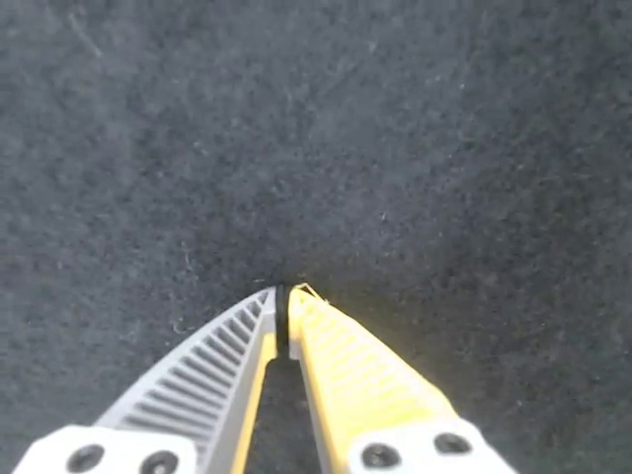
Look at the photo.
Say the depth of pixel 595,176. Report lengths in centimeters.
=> 10.0 centimeters
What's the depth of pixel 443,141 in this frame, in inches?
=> 3.8 inches
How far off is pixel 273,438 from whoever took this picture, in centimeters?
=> 13.4 centimeters
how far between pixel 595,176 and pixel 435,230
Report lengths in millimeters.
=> 36 millimeters
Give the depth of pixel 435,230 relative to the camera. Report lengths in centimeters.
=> 10.6 centimeters
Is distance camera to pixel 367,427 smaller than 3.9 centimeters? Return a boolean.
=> False
